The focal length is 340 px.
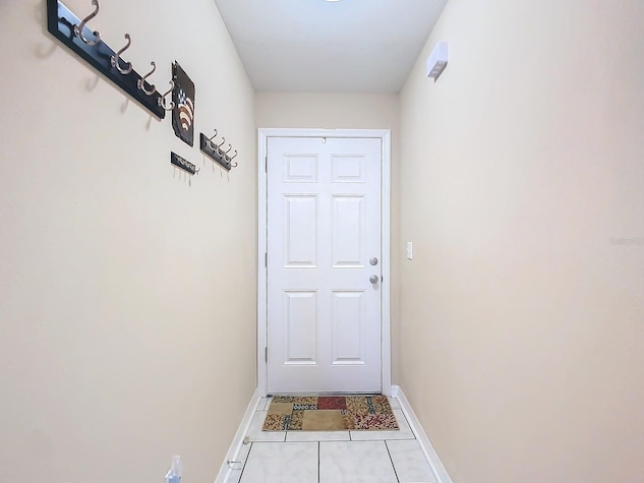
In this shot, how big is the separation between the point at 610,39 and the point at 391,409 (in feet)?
7.73

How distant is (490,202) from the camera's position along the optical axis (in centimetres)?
123

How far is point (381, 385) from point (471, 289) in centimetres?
159

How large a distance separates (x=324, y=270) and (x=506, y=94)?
1787mm

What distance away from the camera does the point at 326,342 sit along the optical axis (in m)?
2.66

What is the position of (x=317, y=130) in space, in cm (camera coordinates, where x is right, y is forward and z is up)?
(-3, 260, 85)

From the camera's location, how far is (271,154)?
2.62 metres

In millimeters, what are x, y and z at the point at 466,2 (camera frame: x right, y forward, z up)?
(601, 1415, 994)

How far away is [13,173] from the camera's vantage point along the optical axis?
552 millimetres

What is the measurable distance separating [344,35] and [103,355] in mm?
1880

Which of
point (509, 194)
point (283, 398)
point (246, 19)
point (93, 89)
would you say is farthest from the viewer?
point (283, 398)

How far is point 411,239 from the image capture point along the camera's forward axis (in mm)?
2300

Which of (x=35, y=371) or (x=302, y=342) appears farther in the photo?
(x=302, y=342)

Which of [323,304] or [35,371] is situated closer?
[35,371]

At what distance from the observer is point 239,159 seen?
2.12 m

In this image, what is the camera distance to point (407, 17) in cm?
174

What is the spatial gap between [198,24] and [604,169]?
4.88ft

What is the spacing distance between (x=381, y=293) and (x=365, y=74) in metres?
1.58

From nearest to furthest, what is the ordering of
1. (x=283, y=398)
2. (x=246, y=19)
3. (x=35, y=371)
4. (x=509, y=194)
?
(x=35, y=371)
(x=509, y=194)
(x=246, y=19)
(x=283, y=398)

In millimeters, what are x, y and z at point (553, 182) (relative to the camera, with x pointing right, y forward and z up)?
(605, 888, 154)

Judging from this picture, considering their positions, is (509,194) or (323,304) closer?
(509,194)

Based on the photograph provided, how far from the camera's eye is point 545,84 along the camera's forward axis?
0.92 m

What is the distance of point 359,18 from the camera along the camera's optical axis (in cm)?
174
